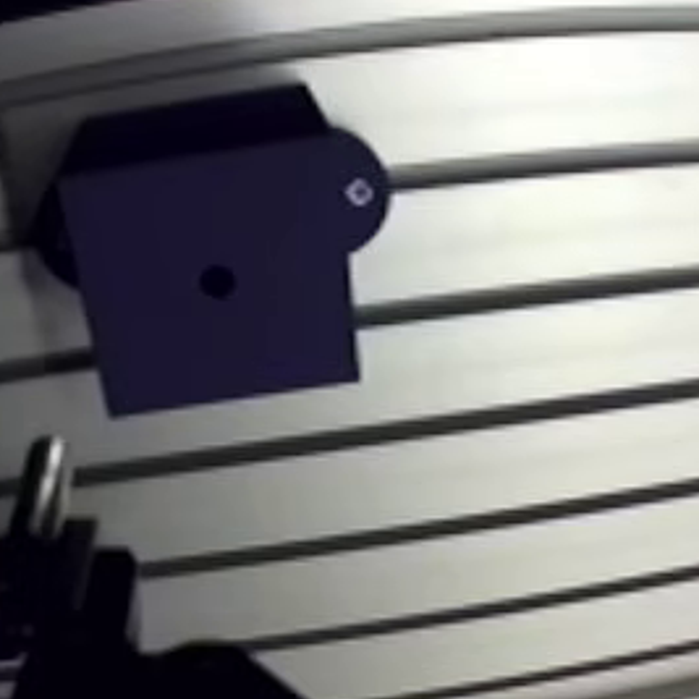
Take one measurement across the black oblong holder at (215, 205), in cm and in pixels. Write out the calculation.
Real span ~ 11.0 cm
Edge pixels: (55, 273), (382, 224)
Apparent span = sqrt((382 - 55)**2 + (273 - 224)**2) = 331 px
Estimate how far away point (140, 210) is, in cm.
26.0
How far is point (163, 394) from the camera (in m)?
0.290
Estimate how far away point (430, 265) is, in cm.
34.4
